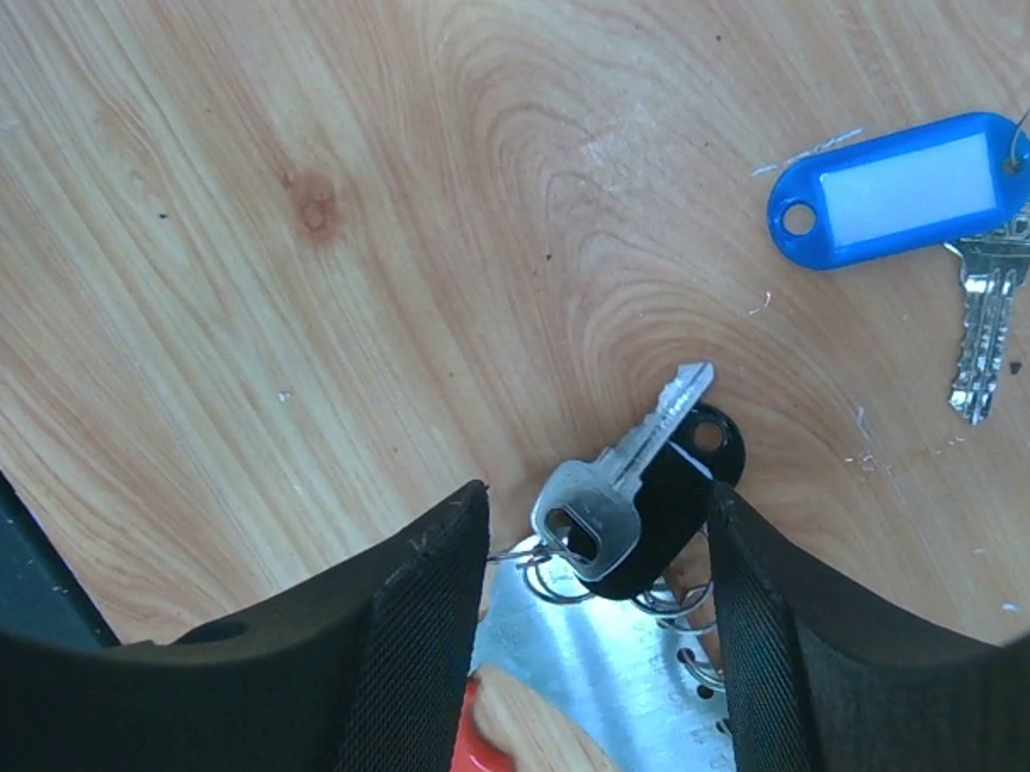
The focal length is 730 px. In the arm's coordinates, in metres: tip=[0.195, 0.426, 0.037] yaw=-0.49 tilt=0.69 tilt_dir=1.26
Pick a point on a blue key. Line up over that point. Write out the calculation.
Blue key: at (915, 187)
Spot straight below the gripper: (598, 497)
Error right in the picture ≈ 0.059 m
Error up in the picture ≈ 0.061 m
Picture right, in the arm's axes = (cos(yaw), sin(yaw)) = (cos(-0.49), sin(-0.49)) = (0.882, -0.471)
Picture up, in the arm's axes = (-sin(yaw), cos(yaw)) = (0.471, 0.882)
Move = error right × picture right + error up × picture up = 0.059 × (0.882, -0.471) + 0.061 × (0.471, 0.882) = (0.081, 0.026) m
Target = tip + move = (0.195, 0.426) + (0.081, 0.026) = (0.276, 0.452) m
Distance to move = √(0.081² + 0.026²) = 0.085 m
Lined up before the move (within 0.02 m)? 0.085 ≥ 0.02, so no
